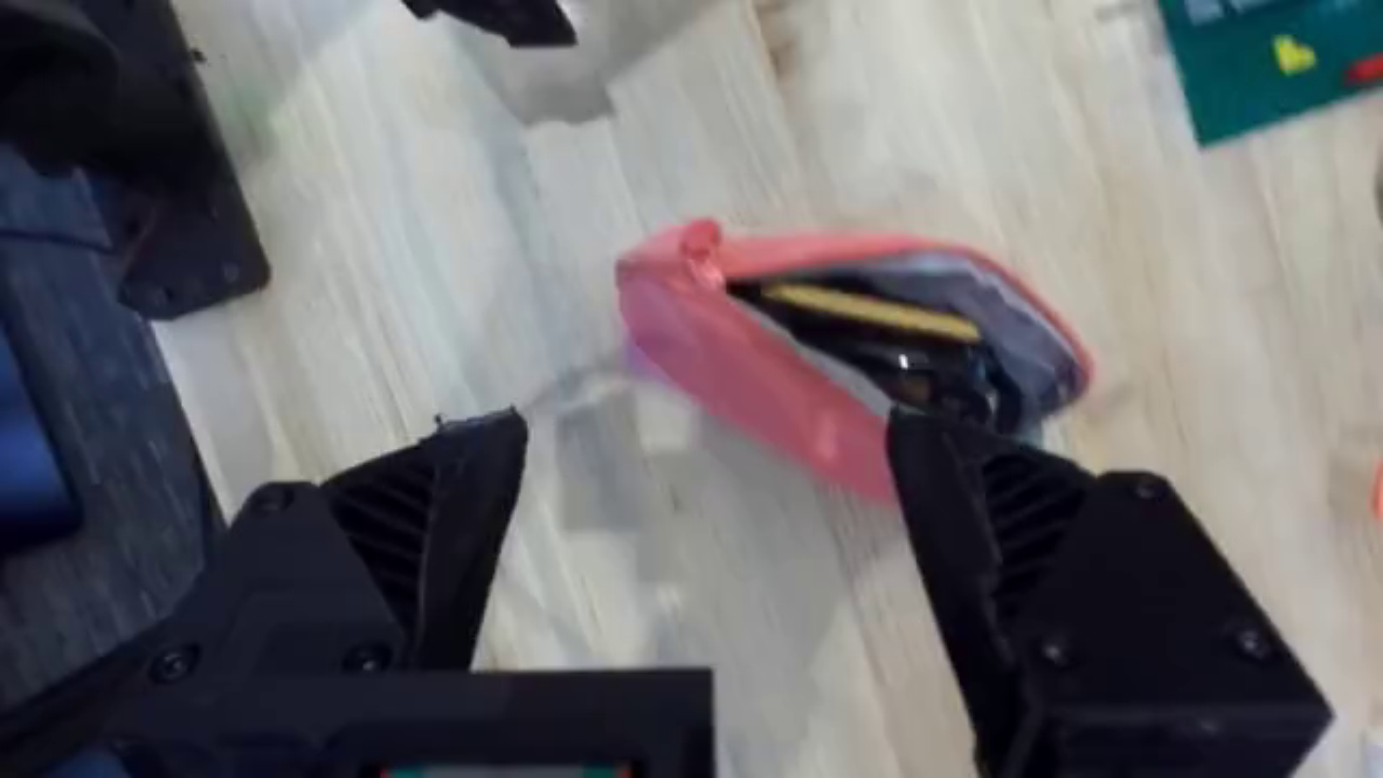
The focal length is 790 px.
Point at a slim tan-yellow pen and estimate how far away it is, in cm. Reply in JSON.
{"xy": [867, 310], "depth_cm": 38.9}
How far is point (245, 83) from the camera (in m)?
0.414
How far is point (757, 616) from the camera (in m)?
0.436
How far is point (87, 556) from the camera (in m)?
1.342
